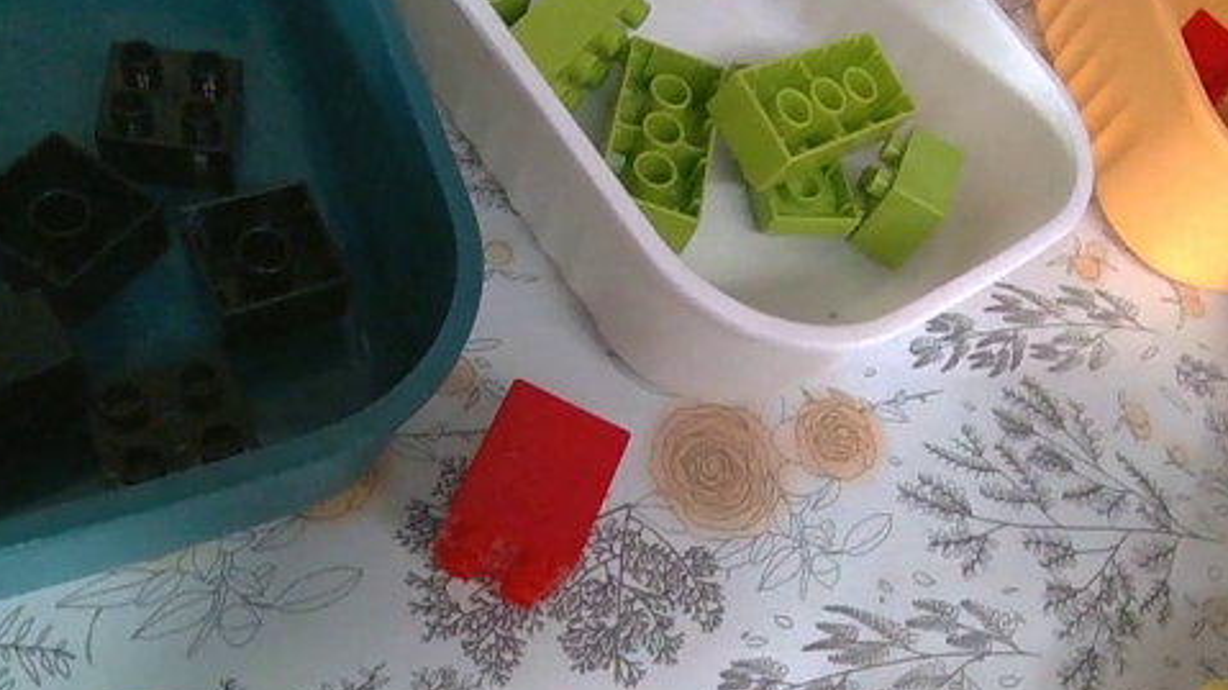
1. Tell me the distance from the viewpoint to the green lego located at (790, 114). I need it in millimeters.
Roughly 309 millimeters.
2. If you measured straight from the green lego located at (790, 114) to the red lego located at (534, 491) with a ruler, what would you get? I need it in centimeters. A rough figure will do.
Around 15 centimeters.
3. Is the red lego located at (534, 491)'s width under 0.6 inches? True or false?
False
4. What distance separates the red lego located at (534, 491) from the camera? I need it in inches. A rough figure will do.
About 9 inches from the camera.
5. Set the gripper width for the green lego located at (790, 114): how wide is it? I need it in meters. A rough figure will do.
Around 0.04 meters, I'd say.
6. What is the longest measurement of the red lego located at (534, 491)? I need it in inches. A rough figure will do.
That's around 2 inches.
